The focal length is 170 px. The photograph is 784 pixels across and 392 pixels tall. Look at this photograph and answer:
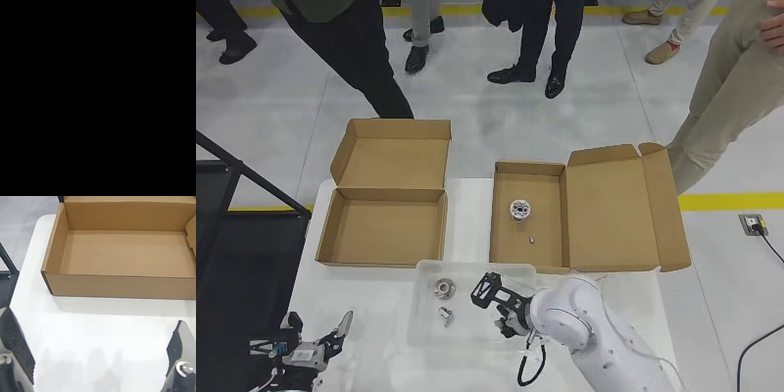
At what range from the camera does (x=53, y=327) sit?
11.16 inches

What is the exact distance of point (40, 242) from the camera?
1.333 ft

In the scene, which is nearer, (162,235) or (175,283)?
(175,283)

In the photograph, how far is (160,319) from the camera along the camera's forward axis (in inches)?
11.57

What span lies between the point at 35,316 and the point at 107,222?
0.276 m

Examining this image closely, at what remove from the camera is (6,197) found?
1.702 meters

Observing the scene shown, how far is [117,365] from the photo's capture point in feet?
0.816

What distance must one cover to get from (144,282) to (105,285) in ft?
0.206

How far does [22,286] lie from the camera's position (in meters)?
0.333

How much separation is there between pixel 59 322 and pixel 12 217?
1.591m

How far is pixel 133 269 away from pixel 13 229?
4.597 feet

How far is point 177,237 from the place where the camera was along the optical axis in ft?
1.391

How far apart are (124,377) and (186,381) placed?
18.6 centimetres

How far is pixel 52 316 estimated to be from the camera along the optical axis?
0.966 feet

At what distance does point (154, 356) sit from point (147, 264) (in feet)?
0.644

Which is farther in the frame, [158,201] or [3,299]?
[3,299]

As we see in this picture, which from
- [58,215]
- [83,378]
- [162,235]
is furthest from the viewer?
[162,235]

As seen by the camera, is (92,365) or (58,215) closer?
(92,365)

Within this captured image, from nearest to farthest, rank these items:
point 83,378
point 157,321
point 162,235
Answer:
point 83,378, point 157,321, point 162,235

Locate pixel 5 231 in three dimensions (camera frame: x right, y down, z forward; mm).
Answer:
(-770, -525, 1399)

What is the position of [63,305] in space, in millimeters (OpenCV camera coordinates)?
(-64, 20, 308)

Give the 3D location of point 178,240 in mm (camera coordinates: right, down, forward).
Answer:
(190, -126, 418)

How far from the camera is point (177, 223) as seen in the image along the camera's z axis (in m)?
0.425
